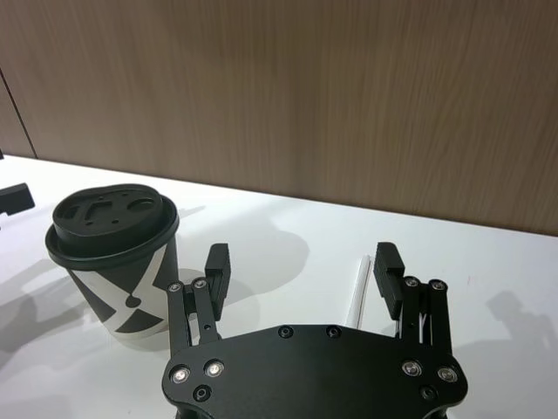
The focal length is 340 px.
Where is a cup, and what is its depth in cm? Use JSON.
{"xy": [111, 233], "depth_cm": 22.3}
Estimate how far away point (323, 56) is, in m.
0.36
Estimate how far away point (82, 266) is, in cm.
21.9
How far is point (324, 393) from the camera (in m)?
0.10
